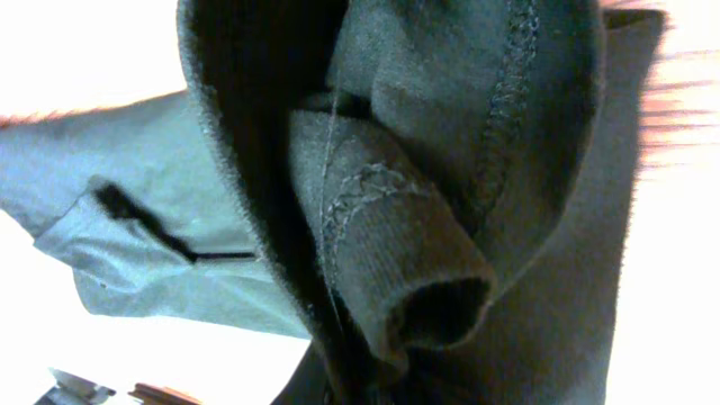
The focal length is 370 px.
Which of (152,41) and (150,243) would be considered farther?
(150,243)

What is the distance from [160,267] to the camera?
271 mm

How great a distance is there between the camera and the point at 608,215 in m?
0.14

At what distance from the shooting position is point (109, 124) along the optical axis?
22.1 cm

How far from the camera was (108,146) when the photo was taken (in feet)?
0.73

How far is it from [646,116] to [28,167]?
0.36m

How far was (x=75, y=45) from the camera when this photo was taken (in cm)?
21.7

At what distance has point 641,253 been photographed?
0.474ft

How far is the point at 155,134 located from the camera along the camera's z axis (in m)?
0.20

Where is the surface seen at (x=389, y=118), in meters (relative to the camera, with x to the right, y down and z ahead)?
(0.011, -0.028, 0.124)

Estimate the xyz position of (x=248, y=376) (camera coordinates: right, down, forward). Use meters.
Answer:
(-0.109, 0.177, 0.365)

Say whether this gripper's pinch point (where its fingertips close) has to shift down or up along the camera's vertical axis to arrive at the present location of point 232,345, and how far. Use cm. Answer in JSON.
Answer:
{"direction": "down", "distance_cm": 10.0}

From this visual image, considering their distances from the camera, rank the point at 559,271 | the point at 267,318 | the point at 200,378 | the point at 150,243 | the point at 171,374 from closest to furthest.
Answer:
1. the point at 559,271
2. the point at 150,243
3. the point at 267,318
4. the point at 200,378
5. the point at 171,374

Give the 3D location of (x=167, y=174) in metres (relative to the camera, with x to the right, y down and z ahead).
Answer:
(-0.113, -0.016, 0.216)

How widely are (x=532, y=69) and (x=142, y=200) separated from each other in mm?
237

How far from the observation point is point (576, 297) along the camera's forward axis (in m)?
0.15

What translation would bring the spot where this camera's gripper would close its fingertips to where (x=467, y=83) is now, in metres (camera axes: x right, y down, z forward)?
(0.037, -0.074, 0.027)

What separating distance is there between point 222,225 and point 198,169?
38 millimetres

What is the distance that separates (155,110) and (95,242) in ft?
0.53

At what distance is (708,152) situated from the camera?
11.9cm

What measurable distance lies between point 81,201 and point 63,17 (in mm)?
120

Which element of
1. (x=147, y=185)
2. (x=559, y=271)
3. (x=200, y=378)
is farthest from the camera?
(x=200, y=378)

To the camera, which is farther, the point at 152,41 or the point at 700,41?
the point at 152,41

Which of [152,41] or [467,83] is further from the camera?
[152,41]

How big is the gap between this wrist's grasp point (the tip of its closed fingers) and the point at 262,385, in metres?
0.32

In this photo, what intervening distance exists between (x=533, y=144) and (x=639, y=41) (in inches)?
1.60

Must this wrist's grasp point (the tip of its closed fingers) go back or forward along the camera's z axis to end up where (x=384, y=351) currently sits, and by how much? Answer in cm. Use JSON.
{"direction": "back", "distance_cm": 2.6}
